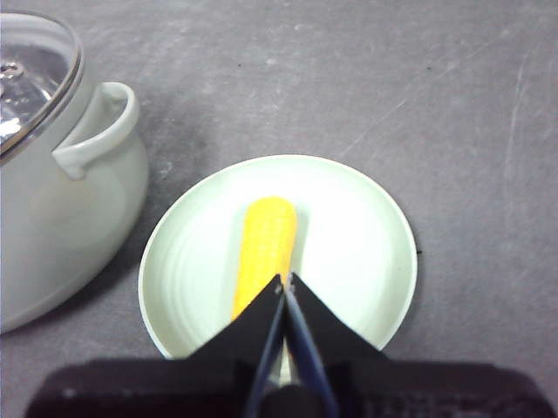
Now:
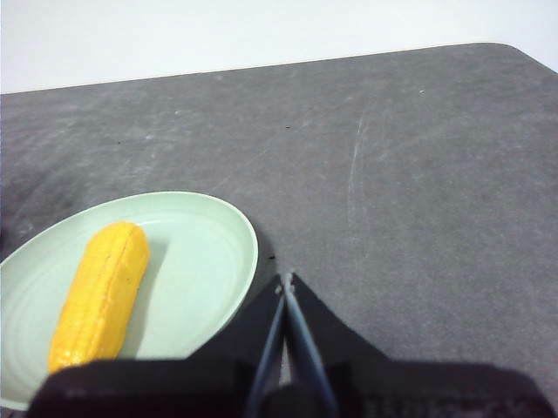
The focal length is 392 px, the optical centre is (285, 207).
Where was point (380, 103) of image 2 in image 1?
[545, 46]
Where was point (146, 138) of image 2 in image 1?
[268, 63]
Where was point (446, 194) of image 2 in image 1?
out of view
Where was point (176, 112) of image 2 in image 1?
[296, 28]
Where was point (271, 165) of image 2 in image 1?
[412, 124]
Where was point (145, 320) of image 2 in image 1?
hidden
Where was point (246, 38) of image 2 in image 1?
out of view
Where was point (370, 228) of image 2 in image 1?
[530, 234]
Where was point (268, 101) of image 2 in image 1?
[404, 23]
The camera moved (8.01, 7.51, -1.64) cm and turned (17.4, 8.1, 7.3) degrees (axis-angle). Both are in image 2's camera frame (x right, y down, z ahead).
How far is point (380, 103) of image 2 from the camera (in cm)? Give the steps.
In image 1: (545, 46)
Lens distortion: small
Without the rotation = (545, 46) rotated by (-17.4, -8.1, -7.3) degrees = (444, 156)
Shift in x = 444 - 380 = 64 px
Pixels from centre = 444 - 285 = 159 px
Depth = (focal length * move right - pixels from centre * move ahead) / shift = (392 * 8.01 - 159 * (-1.64)) / 64 = (3139.92 - (-260.76)) / 64 = 3400.68 / 64 = 53.1 cm
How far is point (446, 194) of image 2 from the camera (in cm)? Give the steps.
In image 1: out of view, so can't triangulate
Estimated depth ~ 34.9 cm
